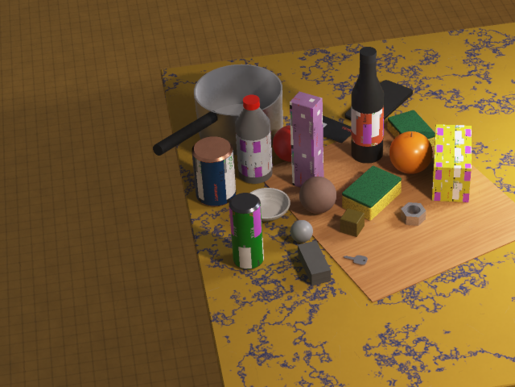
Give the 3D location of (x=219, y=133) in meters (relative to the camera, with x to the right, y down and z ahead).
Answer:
(-0.072, -0.113, 2.475)

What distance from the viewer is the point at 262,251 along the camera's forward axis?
224.6 cm

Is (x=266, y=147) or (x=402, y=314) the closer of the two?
(x=402, y=314)

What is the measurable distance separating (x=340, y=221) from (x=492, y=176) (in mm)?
321

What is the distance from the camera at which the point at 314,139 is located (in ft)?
7.620

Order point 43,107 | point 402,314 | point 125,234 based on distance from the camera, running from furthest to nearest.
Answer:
1. point 43,107
2. point 125,234
3. point 402,314

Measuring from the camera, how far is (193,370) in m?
3.302

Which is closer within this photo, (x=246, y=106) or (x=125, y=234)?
(x=246, y=106)

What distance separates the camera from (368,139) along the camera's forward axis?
2422 millimetres

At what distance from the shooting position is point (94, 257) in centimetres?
364.7

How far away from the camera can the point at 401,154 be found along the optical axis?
2.384 m

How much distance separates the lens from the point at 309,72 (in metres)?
2.700

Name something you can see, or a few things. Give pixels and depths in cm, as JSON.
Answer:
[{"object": "can", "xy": [214, 171], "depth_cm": 232.7}, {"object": "sponge", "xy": [372, 192], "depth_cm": 233.6}]

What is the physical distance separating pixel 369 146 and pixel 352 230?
0.211m

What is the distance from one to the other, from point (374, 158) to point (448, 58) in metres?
0.384

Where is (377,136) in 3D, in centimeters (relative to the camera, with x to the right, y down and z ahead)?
(22.3, -10.5, 242.4)

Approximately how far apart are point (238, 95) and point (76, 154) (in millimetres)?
1501

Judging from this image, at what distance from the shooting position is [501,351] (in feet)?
6.815
